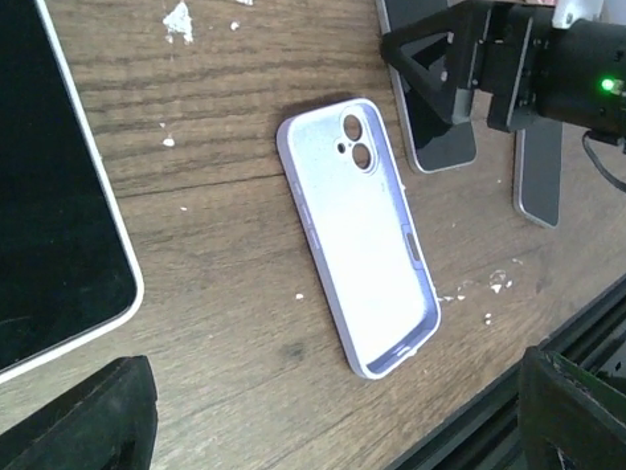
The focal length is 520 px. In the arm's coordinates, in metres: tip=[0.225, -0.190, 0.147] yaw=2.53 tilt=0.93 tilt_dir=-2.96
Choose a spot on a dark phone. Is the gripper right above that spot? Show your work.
Dark phone: pixel (20, 265)
Spot straight below the gripper: (96, 338)
Gap right in the picture: about -0.026 m
Gap up in the picture: about 0.025 m
Picture right, in the arm's axes = (cos(yaw), sin(yaw)) = (cos(2.53), sin(2.53)) = (-0.819, 0.574)
Picture up, in the arm's axes = (-sin(yaw), cos(yaw)) = (-0.574, -0.819)
Move = gap right * picture right + gap up * picture up = -0.026 * (-0.819, 0.574) + 0.025 * (-0.574, -0.819) = (0.007, -0.035) m
Target = tip + move = (0.225, -0.190) + (0.007, -0.035) = (0.232, -0.225) m
Distance to move = sqrt(0.007^2 + (-0.035)^2) = 0.036 m
Lined up (within 0.02 m)? 0.036 >= 0.02, so no
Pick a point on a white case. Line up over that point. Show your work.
White case: pixel (352, 208)
Spot straight below the gripper: (96, 338)
Gap right in the picture: about 0.142 m
Gap up in the picture: about 0.063 m
Picture right, in the arm's axes = (cos(yaw), sin(yaw)) = (cos(2.53), sin(2.53)) = (-0.819, 0.574)
Picture up, in the arm's axes = (-sin(yaw), cos(yaw)) = (-0.574, -0.819)
Move = gap right * picture right + gap up * picture up = 0.142 * (-0.819, 0.574) + 0.063 * (-0.574, -0.819) = (-0.152, 0.030) m
Target = tip + move = (0.225, -0.190) + (-0.152, 0.030) = (0.073, -0.160) m
Distance to move = sqrt((-0.152)^2 + 0.030^2) = 0.155 m
Lined up already (within 0.02 m)? 0.155 >= 0.02, so no
